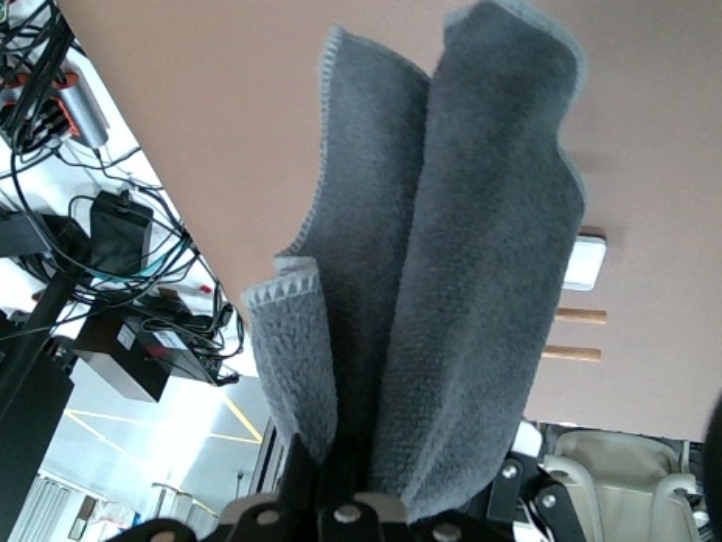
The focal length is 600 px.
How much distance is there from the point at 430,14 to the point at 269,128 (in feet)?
0.774

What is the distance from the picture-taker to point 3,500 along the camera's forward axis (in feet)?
3.405

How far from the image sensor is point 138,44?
60.5 cm

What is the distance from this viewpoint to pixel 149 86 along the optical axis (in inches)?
25.60

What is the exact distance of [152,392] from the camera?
4.089 ft

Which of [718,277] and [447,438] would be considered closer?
[447,438]

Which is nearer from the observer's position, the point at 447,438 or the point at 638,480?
the point at 447,438

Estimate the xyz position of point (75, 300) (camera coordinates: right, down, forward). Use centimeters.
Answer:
(-49.5, 5.0, 104.3)

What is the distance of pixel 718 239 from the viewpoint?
0.657 metres

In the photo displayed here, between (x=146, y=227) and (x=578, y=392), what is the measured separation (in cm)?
75.2

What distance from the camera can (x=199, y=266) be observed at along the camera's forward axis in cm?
98.9

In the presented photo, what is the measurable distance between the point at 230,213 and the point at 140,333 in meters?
0.460

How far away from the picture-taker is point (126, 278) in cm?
96.9

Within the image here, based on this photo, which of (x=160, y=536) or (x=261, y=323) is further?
(x=261, y=323)

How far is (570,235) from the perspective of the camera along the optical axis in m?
0.182

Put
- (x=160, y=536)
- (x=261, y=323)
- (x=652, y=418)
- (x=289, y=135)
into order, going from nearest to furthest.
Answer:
(x=160, y=536) → (x=261, y=323) → (x=289, y=135) → (x=652, y=418)

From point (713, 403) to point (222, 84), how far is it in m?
0.883

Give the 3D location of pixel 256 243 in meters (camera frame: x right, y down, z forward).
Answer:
(-0.149, -0.041, 0.865)

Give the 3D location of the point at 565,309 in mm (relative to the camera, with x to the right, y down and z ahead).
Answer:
(282, 53, 828)

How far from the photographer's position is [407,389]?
0.524ft

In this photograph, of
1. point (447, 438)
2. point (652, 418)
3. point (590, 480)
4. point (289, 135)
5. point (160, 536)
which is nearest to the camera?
point (160, 536)

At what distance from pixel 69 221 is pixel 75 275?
98mm

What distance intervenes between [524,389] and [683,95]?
0.453 m
